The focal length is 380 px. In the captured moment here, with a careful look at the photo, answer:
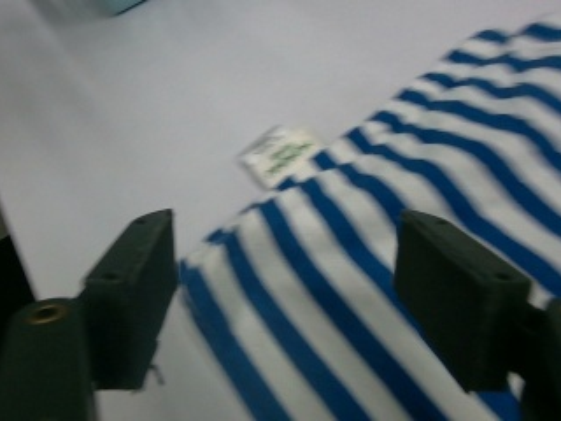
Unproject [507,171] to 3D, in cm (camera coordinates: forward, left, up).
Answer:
(16.3, -9.3, 1.6)

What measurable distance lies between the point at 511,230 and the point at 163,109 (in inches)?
6.44

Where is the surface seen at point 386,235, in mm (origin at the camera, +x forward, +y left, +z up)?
(143, -39, -9)

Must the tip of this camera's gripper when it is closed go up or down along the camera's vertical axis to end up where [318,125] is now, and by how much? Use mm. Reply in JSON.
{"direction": "up", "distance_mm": 49}

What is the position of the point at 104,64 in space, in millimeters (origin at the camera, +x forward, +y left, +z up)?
(211, 101, 84)

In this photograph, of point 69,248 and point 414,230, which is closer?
point 414,230

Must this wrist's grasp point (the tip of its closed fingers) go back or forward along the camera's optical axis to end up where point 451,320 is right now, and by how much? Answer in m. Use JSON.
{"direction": "back", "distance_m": 0.031}

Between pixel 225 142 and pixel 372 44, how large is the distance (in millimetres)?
97

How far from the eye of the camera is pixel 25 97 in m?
0.201

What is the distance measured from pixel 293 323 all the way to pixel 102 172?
0.373 feet

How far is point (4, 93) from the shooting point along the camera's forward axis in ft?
0.668

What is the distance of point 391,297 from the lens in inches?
5.27

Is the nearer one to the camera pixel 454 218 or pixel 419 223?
pixel 419 223

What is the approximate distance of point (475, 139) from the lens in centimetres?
17.1

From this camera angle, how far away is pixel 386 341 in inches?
5.04

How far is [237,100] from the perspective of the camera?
0.191m

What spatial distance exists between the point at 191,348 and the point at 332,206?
0.240 ft

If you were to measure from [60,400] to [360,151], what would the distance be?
14.9 cm

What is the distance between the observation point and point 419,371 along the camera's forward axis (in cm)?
12.4

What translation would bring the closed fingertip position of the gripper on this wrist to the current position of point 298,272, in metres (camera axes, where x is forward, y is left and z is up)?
(0.023, -0.006, -0.013)

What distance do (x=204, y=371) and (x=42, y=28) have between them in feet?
0.769

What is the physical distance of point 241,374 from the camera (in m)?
0.126

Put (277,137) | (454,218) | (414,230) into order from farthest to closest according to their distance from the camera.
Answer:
(277,137) → (454,218) → (414,230)

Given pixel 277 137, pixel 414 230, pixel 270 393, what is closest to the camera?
pixel 414 230

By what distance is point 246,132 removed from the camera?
18.1cm

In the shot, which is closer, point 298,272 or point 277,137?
point 298,272

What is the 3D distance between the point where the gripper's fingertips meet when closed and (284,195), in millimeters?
38
